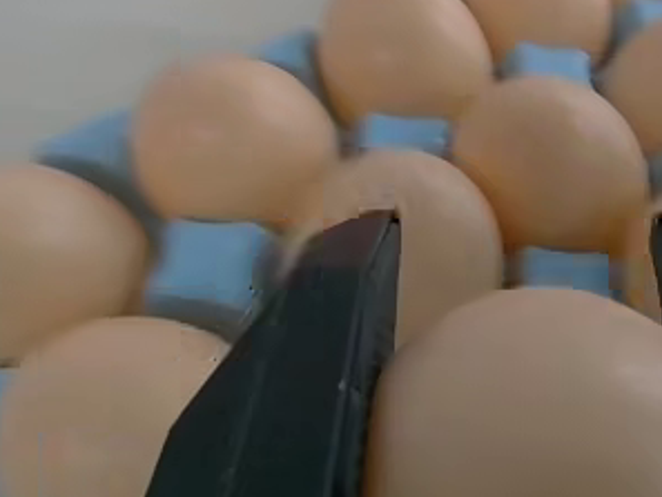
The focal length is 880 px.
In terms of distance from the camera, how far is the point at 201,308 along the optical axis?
16.7 centimetres

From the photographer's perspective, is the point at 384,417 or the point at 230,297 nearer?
the point at 384,417

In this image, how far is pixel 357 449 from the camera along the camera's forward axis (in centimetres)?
6.8

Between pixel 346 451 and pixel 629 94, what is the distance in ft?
0.468

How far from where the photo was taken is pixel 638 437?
0.210 ft

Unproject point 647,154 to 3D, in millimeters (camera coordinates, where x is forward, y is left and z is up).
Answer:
(180, -67, 20)

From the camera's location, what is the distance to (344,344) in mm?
73

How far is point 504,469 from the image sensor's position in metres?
0.065

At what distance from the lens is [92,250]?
0.157m

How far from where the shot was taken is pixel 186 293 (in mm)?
167

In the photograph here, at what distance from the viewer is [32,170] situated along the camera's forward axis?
0.537 feet

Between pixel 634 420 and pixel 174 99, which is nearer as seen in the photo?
pixel 634 420

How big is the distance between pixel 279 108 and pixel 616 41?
0.088 meters

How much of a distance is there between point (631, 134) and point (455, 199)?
52 mm

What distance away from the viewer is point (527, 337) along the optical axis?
0.238 ft

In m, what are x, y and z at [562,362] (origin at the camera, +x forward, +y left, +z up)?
(0.069, -0.019, -0.009)

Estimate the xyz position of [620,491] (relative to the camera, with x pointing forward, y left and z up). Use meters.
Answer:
(0.062, -0.021, -0.018)

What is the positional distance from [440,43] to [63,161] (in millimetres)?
89

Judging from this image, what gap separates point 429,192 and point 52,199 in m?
0.066
